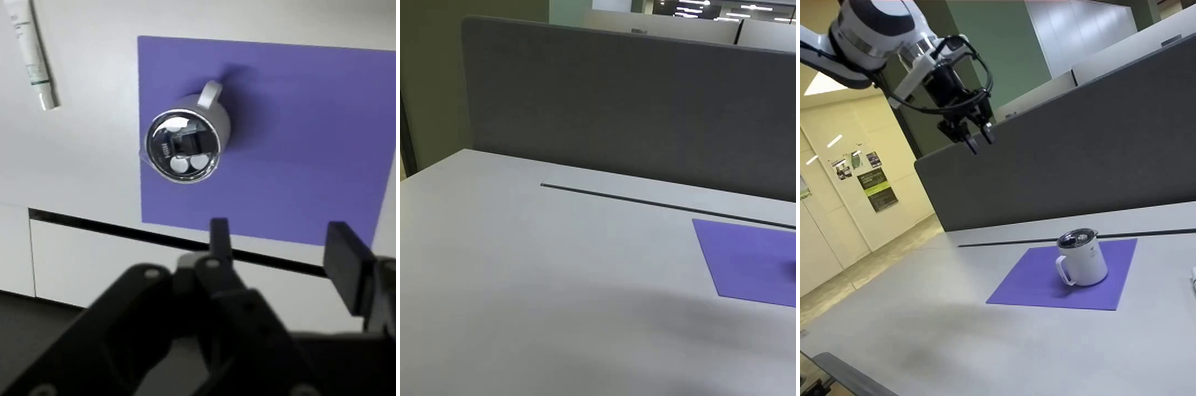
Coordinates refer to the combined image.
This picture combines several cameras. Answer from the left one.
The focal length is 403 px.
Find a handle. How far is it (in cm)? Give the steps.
Position in the image: (210, 94)
Opposite edges: (204, 107), (216, 81)
Span in the image = √((216 - 204)² + (107 - 81)²) = 29 px
Physical span ≈ 3.1 cm
Depth = focal length · physical span / span in the image = 403 · 3.1 / 29 = 43.1 cm
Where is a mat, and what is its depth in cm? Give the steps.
Position in the image: (293, 181)
Opposite edges: (263, 238), (276, 44)
Span in the image = √((276 - 263)² + (238 - 44)²) = 194 px
Physical span ≈ 25.6 cm
Depth = focal length · physical span / span in the image = 403 · 25.6 / 194 = 53.2 cm
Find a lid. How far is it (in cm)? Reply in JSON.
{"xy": [185, 143], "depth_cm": 43.8}
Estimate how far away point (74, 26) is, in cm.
50.1
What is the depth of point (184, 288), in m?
0.12
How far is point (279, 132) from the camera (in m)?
0.51
